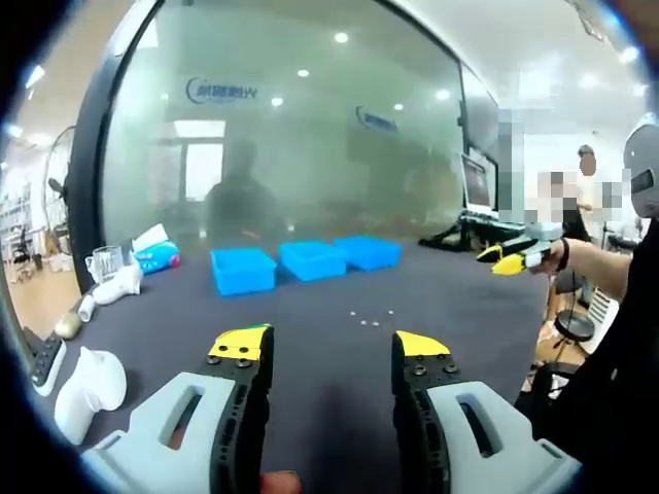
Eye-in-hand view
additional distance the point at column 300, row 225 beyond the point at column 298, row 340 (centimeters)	48.4
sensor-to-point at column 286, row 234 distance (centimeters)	71.7
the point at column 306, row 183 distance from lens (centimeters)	72.2
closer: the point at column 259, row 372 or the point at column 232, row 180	point at column 259, row 372
